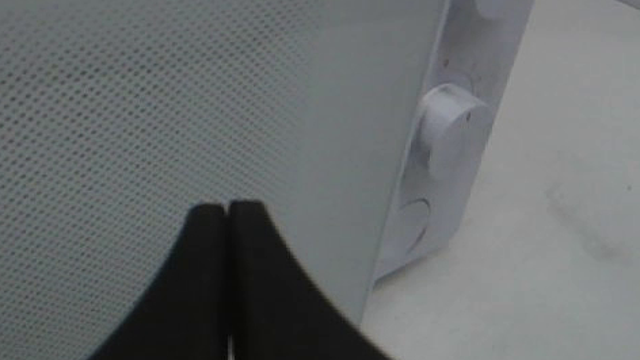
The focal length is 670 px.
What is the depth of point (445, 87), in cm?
26.9
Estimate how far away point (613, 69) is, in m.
0.53
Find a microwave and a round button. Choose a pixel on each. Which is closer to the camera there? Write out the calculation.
Microwave: at (94, 15), depth ≈ 14.0 cm
Round button: at (456, 117), depth ≈ 25.8 cm
Depths: 14.0 < 25.8
Answer: microwave
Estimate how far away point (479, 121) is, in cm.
26.9
